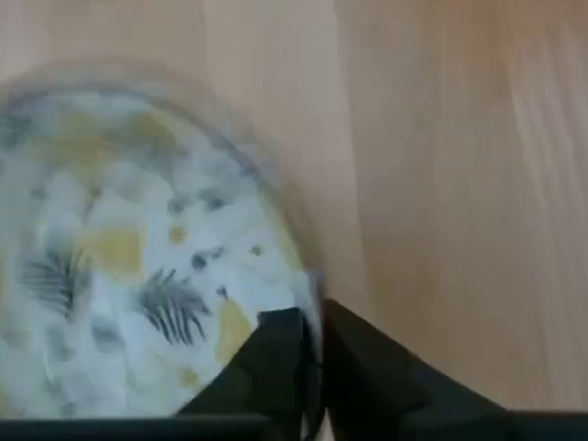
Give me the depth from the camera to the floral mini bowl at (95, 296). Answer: 13.6 cm.
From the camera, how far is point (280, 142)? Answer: 15.2 cm.
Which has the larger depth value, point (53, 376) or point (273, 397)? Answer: Point (53, 376).
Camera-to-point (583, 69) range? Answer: 13.4 cm.
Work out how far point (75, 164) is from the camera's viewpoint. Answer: 12.7 cm.
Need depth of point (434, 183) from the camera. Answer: 14.0 cm.
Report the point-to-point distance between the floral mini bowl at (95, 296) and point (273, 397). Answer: 9.5 cm.
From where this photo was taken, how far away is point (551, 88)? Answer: 13.5 cm.
